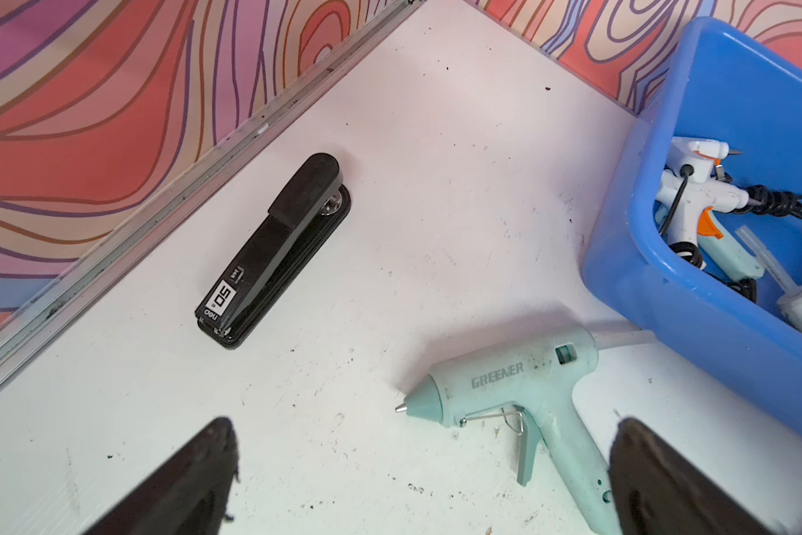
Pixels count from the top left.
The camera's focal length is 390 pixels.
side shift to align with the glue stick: right 19 centimeters
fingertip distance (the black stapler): 22 centimeters
